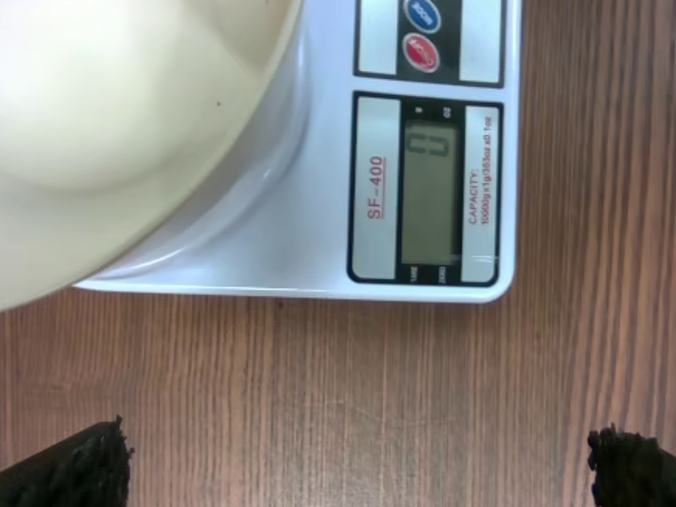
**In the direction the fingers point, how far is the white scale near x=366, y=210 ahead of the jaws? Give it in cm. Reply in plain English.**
The along-axis distance from the fingertips to the white scale works out to 10 centimeters.

